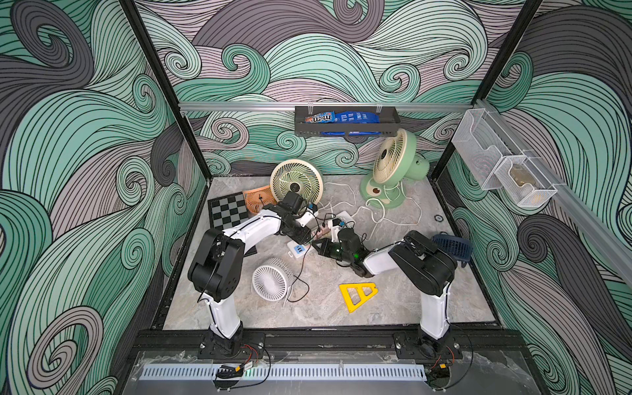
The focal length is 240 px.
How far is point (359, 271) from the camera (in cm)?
74.4
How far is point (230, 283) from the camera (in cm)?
50.0
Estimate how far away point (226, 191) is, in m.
1.17
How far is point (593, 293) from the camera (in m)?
0.58
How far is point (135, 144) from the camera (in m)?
0.77
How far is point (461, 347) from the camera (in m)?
0.75
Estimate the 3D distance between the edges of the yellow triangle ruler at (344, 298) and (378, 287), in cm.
13.2
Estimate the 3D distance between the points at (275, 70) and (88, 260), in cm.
80.9
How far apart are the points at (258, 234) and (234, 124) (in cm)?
65.7
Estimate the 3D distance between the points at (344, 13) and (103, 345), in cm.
118.1
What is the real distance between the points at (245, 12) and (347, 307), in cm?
101.5
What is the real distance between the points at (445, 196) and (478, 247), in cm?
30.6
